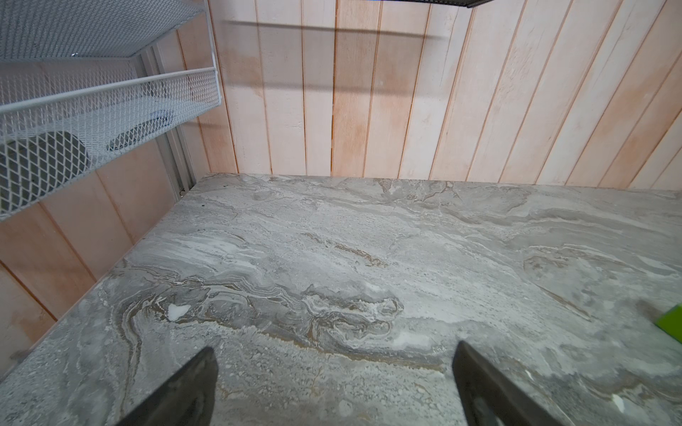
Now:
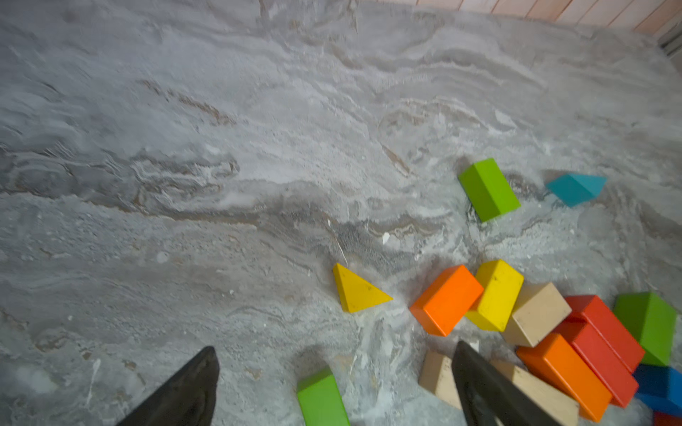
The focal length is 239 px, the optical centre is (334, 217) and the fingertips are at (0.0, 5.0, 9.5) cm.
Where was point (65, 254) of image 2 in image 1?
[241, 394]
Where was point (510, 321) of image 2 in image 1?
out of view
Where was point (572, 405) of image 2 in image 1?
out of view
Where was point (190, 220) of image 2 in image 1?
[368, 361]
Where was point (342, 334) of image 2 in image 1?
out of view
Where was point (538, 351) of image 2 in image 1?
out of view
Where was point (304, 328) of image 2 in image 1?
out of view
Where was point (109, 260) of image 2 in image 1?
[286, 407]
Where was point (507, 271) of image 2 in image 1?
out of view
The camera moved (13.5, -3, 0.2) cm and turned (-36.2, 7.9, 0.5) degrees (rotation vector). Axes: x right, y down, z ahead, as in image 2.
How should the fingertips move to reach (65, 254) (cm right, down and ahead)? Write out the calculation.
Same point in image 1: (241, 394)
Lens distortion: small
Corrected for the turn = (241, 394) rotated by (36.2, -7.9, -0.5) degrees = (225, 223)
Disparity in x = 225 - 65 = 160 px
Pixels from centre = 225 - 334 = -109 px
Depth = (focal length * move right - pixels from centre * move ahead) / disparity = (239 * 13.5 - (-109) * 0.2) / 160 = (3226.5 - (-21.8)) / 160 = 3248.3 / 160 = 20.3 cm
Right of the camera ~ -23.0 cm
Down from the camera ~ 2.8 cm
Offset = (right, down, depth) - fingertips = (-23.0, 2.8, 20.3) - (0.0, 5.0, 9.5) = (-23.0, -2.2, 10.8) cm
Between the fingers? no
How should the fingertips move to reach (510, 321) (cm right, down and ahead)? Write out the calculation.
Same point in image 1: out of view, so can't triangulate
Estimated depth ~ 21.7 cm
Right of the camera ~ 16.0 cm
Down from the camera ~ 8.8 cm
Offset = (right, down, depth) - fingertips = (16.0, 8.8, 21.7) - (0.0, 5.0, 9.5) = (16.0, 3.8, 12.2) cm
Between the fingers? no
